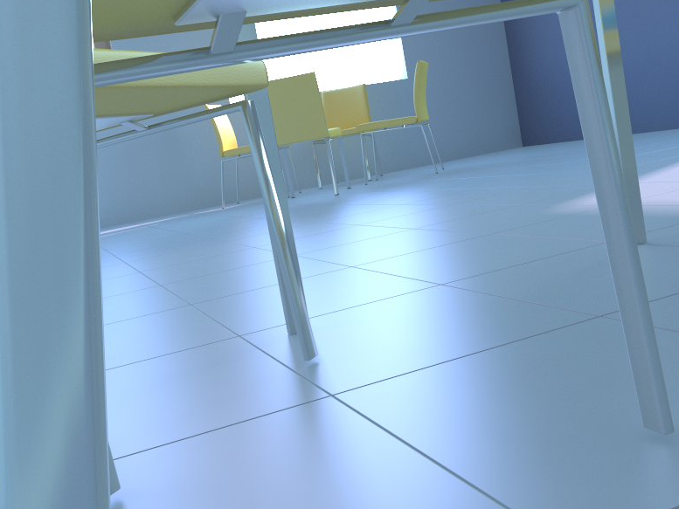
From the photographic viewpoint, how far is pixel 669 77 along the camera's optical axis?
4.99 meters

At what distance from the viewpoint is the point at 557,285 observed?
3.76 feet

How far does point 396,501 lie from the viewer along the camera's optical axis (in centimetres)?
55

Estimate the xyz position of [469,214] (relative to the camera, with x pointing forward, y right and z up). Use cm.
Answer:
(226, 38, 12)

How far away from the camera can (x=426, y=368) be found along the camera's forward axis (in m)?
0.85

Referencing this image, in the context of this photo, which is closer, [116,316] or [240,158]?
[116,316]

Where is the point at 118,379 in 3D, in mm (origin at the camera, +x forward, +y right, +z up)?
(1042, -297, -168)

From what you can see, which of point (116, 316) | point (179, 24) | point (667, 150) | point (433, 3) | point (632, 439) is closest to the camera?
point (179, 24)

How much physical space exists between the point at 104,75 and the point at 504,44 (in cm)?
649

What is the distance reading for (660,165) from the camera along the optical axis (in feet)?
8.97

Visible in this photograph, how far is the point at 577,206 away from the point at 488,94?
15.2ft

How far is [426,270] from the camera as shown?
1463 mm

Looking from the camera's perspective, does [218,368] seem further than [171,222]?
No

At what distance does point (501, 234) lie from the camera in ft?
5.75

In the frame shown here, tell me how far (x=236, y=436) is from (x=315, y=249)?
135 cm

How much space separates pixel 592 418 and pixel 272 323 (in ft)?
2.18

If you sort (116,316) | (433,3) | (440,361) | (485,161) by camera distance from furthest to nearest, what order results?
(433,3)
(485,161)
(116,316)
(440,361)

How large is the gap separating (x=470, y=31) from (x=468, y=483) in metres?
6.20

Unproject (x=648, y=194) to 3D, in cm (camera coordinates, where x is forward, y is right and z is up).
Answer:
(200, 79, 16)

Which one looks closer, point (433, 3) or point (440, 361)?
point (440, 361)

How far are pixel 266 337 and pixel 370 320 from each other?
6.1 inches

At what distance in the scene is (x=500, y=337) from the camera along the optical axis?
3.03 ft

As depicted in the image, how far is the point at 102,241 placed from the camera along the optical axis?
12.9 ft
